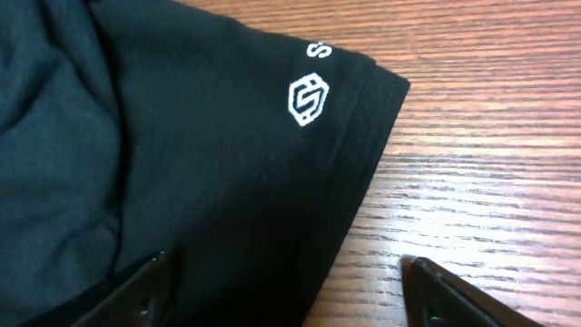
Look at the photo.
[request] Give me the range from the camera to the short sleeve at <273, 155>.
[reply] Roughly 11.1 cm from the viewpoint.
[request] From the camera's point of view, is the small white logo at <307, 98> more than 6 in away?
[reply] no
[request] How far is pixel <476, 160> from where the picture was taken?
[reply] Approximately 10.9 cm.
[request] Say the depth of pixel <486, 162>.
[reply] Roughly 10.9 cm from the viewpoint.
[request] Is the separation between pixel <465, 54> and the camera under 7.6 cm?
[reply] no
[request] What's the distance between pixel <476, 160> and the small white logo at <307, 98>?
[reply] Best guess: 6.7 cm.
